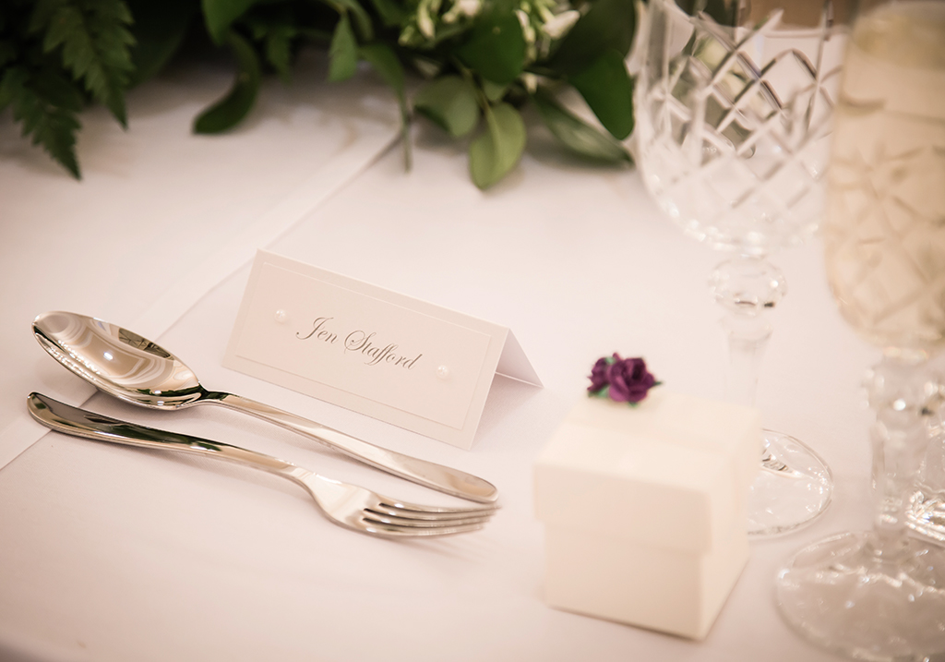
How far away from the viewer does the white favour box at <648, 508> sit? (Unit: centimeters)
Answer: 38.1 cm
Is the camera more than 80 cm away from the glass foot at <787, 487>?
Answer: nope
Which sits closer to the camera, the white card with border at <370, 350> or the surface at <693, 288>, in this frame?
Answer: the white card with border at <370, 350>
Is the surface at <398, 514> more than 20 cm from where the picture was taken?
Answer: yep
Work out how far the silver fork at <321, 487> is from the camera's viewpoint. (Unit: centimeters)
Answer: 45.2 cm
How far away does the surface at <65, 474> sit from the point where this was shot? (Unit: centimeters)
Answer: 47.2 cm
